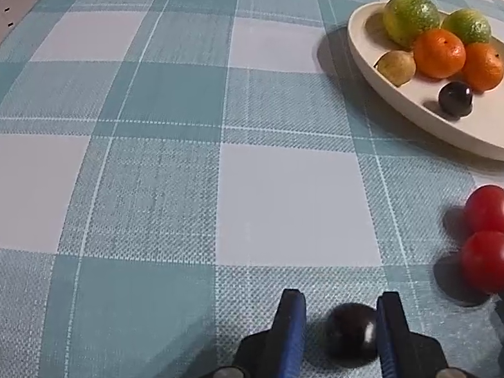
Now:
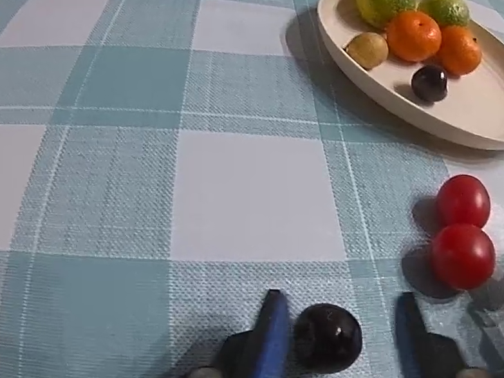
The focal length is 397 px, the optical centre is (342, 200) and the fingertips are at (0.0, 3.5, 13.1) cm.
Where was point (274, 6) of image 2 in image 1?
[304, 24]
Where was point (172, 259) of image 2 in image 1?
[217, 263]
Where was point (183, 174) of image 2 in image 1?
[226, 184]
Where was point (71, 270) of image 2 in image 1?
[119, 273]
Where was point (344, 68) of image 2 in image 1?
[374, 84]
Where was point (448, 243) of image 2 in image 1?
[476, 250]
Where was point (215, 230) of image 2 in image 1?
[258, 237]
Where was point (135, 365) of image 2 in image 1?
[176, 363]
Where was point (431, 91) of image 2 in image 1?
[457, 106]
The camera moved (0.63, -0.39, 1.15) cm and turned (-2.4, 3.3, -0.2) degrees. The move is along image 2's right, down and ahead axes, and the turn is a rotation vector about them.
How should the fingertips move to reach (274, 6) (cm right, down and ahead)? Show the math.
Same point in image 1: (304, 24)
Lens distortion: too large to triangulate
Depth ≈ 29.5 cm
Right of the camera ≈ -5.6 cm
Down from the camera ≈ -15.9 cm
From the fingertips = (right, down, depth) - fingertips = (-5.6, -15.9, 29.5) - (0.0, 3.5, 13.1) = (-5.6, -19.4, 16.4) cm
Would the fingertips close on that exact spot? no
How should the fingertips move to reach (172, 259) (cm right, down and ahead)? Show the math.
Same point in image 1: (217, 263)
Lens distortion: too large to triangulate
Depth ≈ 15.2 cm
Right of the camera ≈ -7.0 cm
Down from the camera ≈ 2.4 cm
From the fingertips = (right, down, depth) - fingertips = (-7.0, 2.4, 15.2) - (0.0, 3.5, 13.1) = (-7.0, -1.1, 2.1) cm
Would the fingertips close on that exact spot? no
